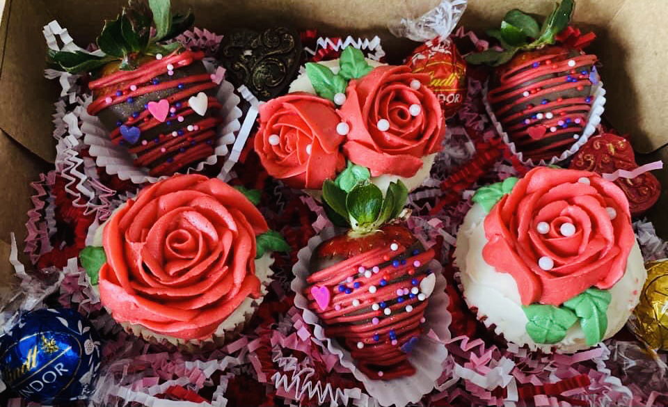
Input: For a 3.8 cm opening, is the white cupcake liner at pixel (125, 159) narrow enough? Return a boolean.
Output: False
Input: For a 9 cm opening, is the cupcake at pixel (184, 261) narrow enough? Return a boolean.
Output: True
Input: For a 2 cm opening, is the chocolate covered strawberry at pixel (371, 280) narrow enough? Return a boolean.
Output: False
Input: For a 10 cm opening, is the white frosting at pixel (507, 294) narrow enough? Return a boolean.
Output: True
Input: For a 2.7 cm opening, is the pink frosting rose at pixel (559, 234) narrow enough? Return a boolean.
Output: False
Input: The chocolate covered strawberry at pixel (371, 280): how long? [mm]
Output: Roughly 75 mm at its longest.
